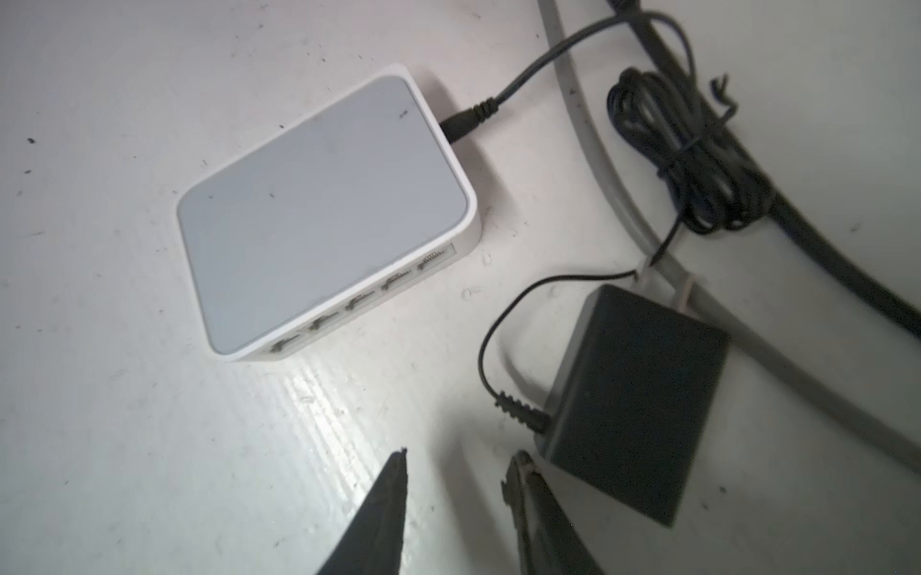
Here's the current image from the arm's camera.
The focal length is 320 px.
The planar move that aligns the end effector with the black power adapter at pixel (634, 386) is 1.9 inches to the right and 1.0 inches up.
